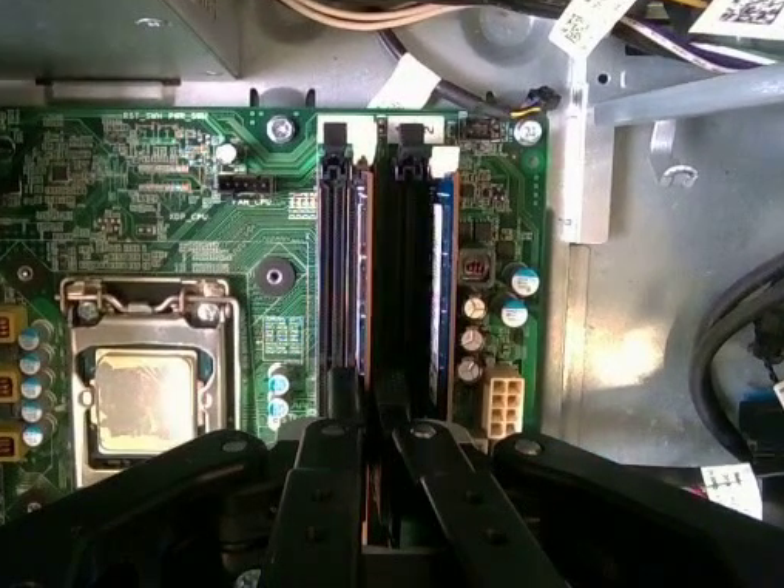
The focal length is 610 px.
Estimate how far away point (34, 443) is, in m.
0.180
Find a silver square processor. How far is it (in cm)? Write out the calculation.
Pixel: (144, 414)
Opposite edges: (94, 402), (196, 402)
Apparent size = 196 - 94 = 102 px
True size ~ 3.0 cm
Depth = focal length * true size / apparent size = 610 * 3.0 / 102 = 17.9 cm
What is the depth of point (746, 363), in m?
0.203
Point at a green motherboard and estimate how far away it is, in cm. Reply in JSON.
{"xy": [68, 290], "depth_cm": 17.9}
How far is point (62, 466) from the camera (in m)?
0.188
